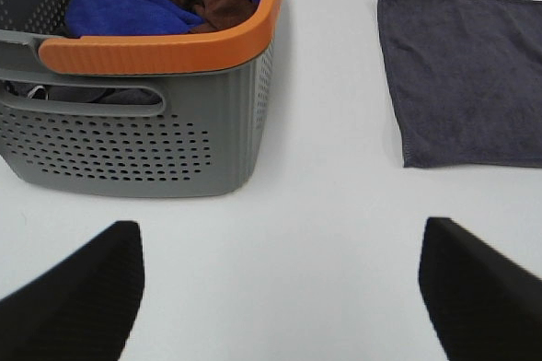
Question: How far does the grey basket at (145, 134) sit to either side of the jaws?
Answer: I'd say 0.101 metres left.

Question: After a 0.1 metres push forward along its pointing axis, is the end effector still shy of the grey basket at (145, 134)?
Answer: Yep

